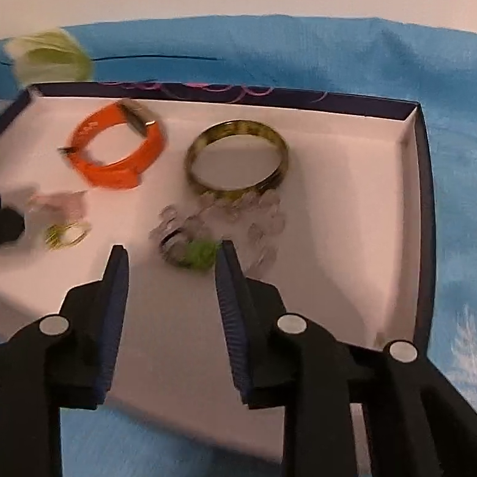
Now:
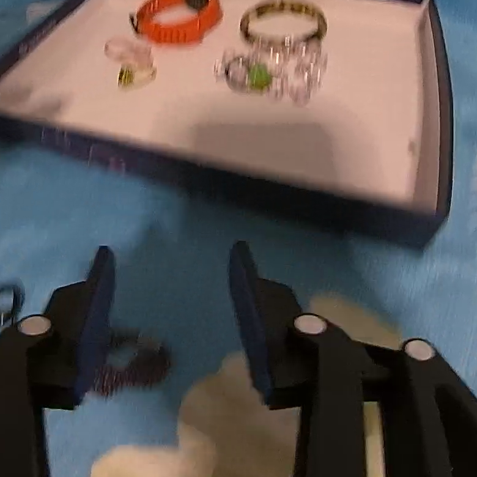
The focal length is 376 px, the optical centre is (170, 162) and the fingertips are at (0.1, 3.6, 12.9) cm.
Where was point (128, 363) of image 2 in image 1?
out of view
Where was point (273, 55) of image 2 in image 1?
[222, 212]
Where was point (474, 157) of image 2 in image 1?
[454, 340]
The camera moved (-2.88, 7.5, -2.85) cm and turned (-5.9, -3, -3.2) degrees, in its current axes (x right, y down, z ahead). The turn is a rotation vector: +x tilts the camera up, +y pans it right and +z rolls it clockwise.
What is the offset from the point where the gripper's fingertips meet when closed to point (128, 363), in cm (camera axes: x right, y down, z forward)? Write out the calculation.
Match in image 1: out of view, so can't triangulate
Depth by eye ≈ 13.0 cm
Right of the camera ≈ -1.6 cm
Down from the camera ≈ 7.7 cm
From the fingertips = (right, down, depth) - fingertips = (-1.6, 7.7, 13.0) - (0.1, 3.6, 12.9) = (-1.7, 4.1, 0.1) cm
Would closing now pinch that exact spot? no
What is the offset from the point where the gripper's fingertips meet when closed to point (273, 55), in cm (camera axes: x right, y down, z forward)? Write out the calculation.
Match in image 1: (222, 212)
Lens distortion: small
With the camera's turn undone = (222, 212) rotated by (5.9, 3, 3.2) degrees = (240, 177)
Parallax in y = 177 - 55 = 122 px
Pixels from centre = 177 - 162 = 15 px
Depth = (focal length * move down - pixels from centre * move ahead) / parallax = (376 * 7.5 - 15 * (-2.85)) / 122 = (2820 - (-42.75)) / 122 = 2862.75 / 122 = 23.5 cm
Right of the camera ≈ 6.8 cm
Down from the camera ≈ -7.0 cm
From the fingertips = (right, down, depth) - fingertips = (6.8, -7.0, 23.5) - (0.1, 3.6, 12.9) = (6.7, -10.6, 10.6) cm
Would closing now pinch that exact spot? no
